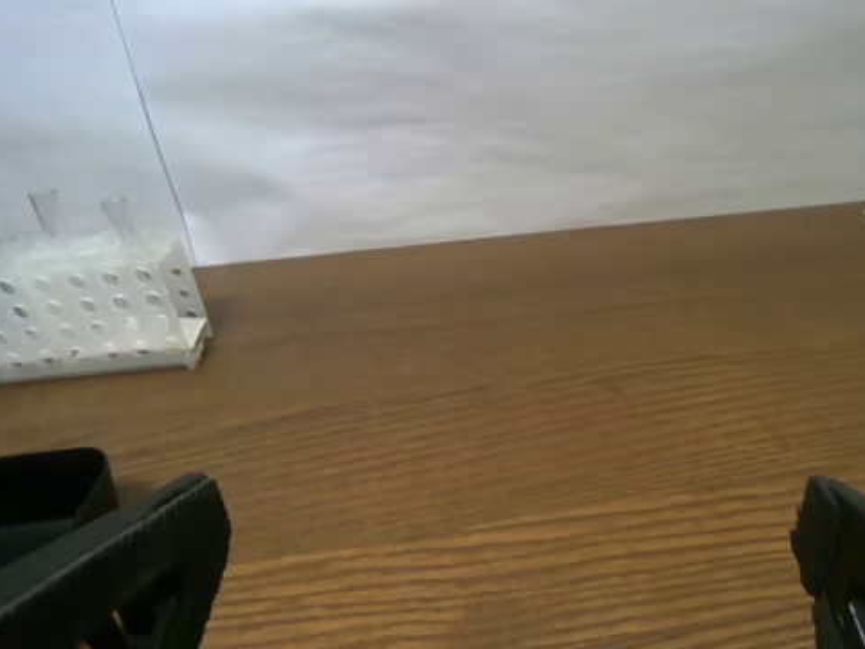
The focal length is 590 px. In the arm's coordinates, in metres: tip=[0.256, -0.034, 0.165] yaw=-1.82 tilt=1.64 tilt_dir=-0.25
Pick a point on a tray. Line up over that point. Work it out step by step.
Tray: pixel (17, 491)
Where the gripper would land: below the picture
Error right in the picture: about -0.277 m
Error up in the picture: about 0.135 m
Picture right, in the arm's axes = (cos(yaw), sin(yaw)) = (cos(-1.82), sin(-1.82)) = (-0.247, -0.969)
Picture up, in the arm's axes = (-sin(yaw), cos(yaw)) = (0.969, -0.247)
Move = error right * picture right + error up * picture up = -0.277 * (-0.247, -0.969) + 0.135 * (0.969, -0.247) = (0.199, 0.235) m
New position = tip + move = (0.256, -0.034) + (0.199, 0.235) = (0.455, 0.201) m
Distance to move = sqrt(0.199^2 + 0.235^2) = 0.308 m
Already lined up (within 0.02 m)? 0.308 >= 0.02, so no
